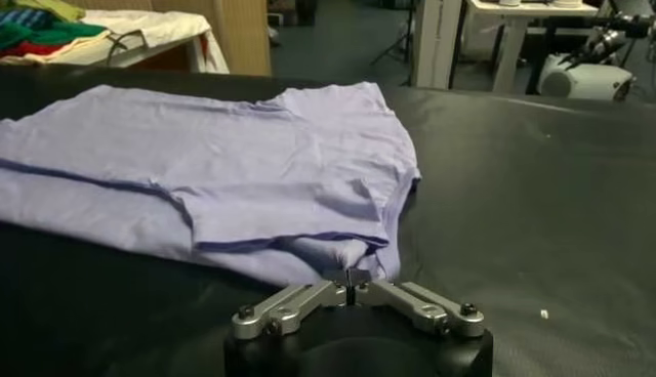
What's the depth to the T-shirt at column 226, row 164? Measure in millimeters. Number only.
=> 378
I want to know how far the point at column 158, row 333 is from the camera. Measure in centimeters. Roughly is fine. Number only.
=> 23
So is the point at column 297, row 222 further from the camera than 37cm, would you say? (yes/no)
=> No.
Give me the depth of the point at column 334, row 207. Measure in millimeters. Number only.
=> 304
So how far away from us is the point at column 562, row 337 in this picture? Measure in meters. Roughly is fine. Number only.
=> 0.22
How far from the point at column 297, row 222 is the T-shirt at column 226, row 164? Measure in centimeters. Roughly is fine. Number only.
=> 14
